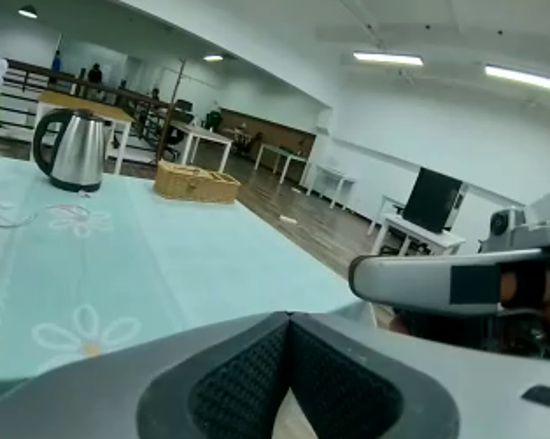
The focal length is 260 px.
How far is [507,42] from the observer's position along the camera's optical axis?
225.4 cm

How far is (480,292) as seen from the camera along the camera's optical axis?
11.1 cm

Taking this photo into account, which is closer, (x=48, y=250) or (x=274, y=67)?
(x=48, y=250)

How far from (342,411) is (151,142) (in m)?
4.806

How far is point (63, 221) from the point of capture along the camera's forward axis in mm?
491

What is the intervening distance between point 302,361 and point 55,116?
0.826 metres

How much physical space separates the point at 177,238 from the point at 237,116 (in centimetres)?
524.1

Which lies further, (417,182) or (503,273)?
(417,182)

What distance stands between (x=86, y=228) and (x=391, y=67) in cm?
542.9

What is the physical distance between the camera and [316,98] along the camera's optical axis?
5.067 metres

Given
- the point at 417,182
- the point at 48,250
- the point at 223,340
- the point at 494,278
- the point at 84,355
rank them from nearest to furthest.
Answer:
the point at 223,340, the point at 494,278, the point at 84,355, the point at 48,250, the point at 417,182

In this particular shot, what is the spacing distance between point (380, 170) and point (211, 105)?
3664 mm

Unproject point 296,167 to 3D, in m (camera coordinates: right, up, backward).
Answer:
(0.499, 1.194, -5.914)

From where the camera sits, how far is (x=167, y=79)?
4.487m

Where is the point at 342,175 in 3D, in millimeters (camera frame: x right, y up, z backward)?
(1365, 874, -5188)

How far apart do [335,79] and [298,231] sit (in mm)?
3852

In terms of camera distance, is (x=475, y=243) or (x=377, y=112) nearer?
(x=475, y=243)

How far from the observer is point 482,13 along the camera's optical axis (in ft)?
6.869

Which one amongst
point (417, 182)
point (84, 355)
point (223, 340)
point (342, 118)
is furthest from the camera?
point (342, 118)

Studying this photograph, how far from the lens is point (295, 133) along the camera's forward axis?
18.715ft

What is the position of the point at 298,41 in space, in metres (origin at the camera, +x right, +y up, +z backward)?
(0.430, 3.314, -4.247)

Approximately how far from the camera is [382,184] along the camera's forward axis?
15.701 ft

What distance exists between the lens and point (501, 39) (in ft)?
7.490
